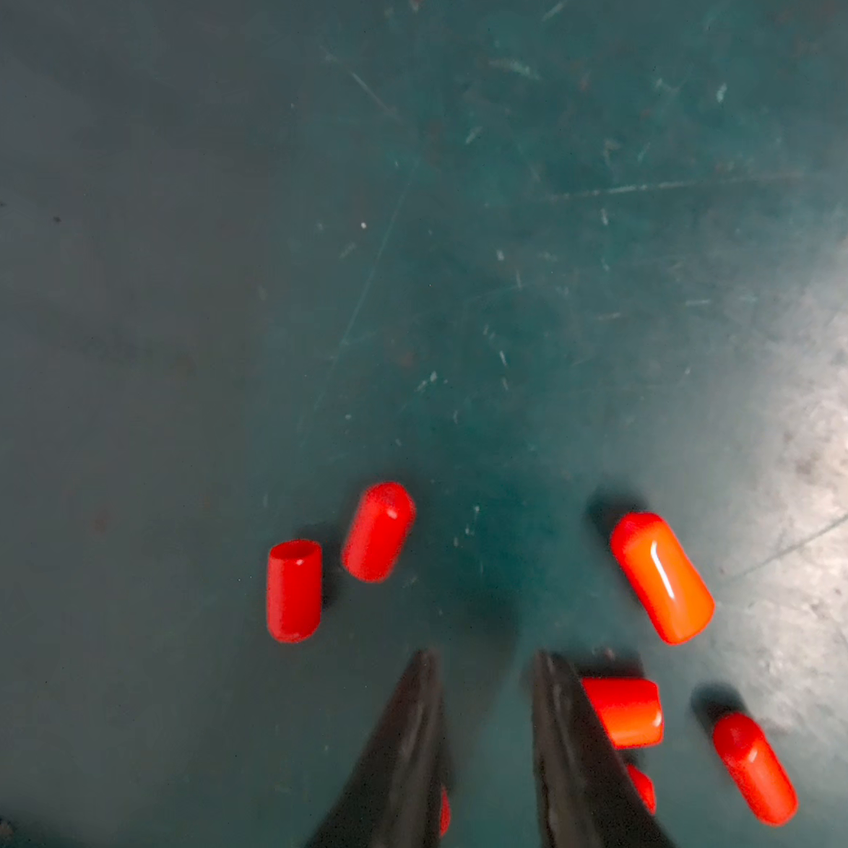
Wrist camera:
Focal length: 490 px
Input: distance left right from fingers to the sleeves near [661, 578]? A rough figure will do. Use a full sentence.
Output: For the fingers to line up with the sleeves near [661, 578], the hand should shift 3 cm to the right.
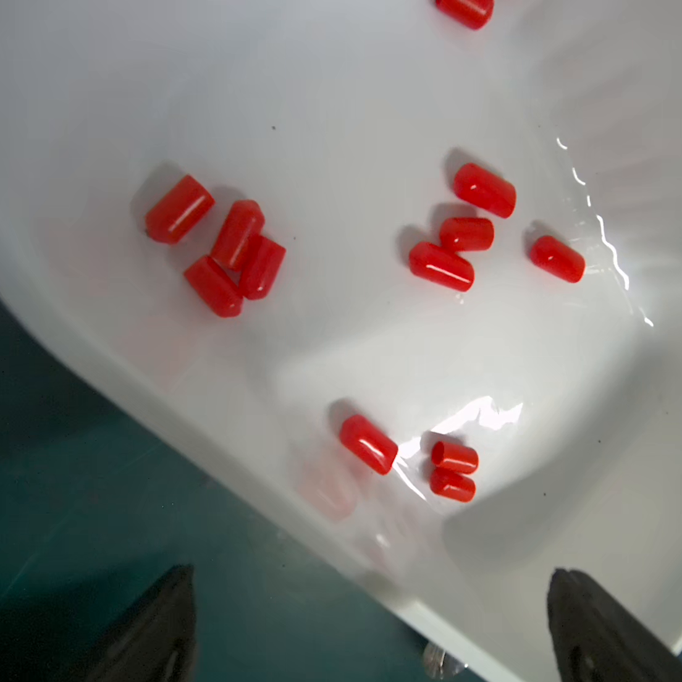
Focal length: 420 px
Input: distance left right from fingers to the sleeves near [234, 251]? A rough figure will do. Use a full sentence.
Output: For the fingers to line up with the sleeves near [234, 251], the hand should shift 4 cm to the left.
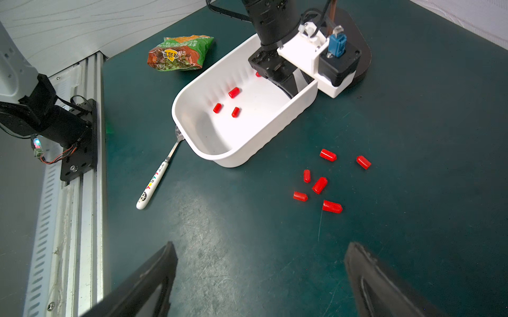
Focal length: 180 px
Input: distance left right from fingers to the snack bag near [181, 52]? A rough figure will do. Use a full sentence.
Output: For the fingers to line up with the snack bag near [181, 52], the hand should shift 16 cm to the left.
